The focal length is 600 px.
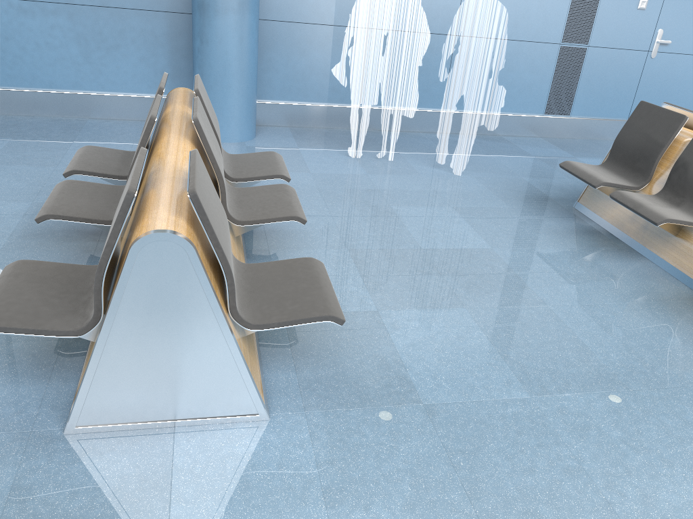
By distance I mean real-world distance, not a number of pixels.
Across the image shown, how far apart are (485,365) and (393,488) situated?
35.6 inches

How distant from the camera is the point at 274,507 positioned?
194 centimetres

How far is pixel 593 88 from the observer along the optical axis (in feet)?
22.7

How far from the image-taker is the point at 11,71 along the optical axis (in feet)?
18.4

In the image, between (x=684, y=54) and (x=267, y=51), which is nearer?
(x=267, y=51)

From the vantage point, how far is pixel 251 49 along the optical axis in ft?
17.6

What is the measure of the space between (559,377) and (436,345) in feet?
1.87

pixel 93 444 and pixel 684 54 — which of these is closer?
pixel 93 444

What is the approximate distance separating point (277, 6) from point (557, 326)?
14.0 feet

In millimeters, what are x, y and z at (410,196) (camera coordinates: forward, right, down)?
(4752, 506, -501)

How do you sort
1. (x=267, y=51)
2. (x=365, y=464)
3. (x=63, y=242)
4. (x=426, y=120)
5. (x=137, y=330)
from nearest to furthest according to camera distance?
(x=137, y=330) < (x=365, y=464) < (x=63, y=242) < (x=267, y=51) < (x=426, y=120)

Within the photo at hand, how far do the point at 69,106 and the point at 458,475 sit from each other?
17.4ft

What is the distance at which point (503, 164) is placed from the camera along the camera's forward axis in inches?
230

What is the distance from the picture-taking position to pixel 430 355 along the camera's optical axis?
2799 mm

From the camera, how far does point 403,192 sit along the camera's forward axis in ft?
15.8

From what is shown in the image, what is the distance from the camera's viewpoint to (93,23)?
556 centimetres

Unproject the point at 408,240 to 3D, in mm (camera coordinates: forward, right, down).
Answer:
(3961, 409, -123)

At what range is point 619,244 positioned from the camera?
14.0 feet

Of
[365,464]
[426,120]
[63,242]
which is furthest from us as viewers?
[426,120]

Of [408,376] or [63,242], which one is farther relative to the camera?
[63,242]

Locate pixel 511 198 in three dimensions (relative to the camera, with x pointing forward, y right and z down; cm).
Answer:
(494, 136, -50)

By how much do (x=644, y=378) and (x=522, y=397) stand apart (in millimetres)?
668

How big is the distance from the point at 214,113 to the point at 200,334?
2088mm
